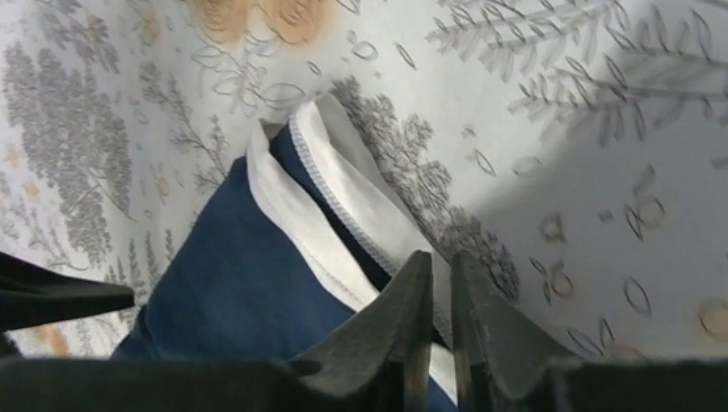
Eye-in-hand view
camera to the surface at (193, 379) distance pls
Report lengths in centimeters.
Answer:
It's 3.6 cm away.
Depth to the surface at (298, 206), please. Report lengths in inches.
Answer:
Around 6.8 in.
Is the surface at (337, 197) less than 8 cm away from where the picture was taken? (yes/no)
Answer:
no
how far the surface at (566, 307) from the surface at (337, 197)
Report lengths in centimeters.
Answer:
The distance is about 6.8 cm.
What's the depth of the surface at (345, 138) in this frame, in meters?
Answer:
I'd estimate 0.165 m.
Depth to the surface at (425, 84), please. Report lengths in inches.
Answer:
Close to 5.9 in.
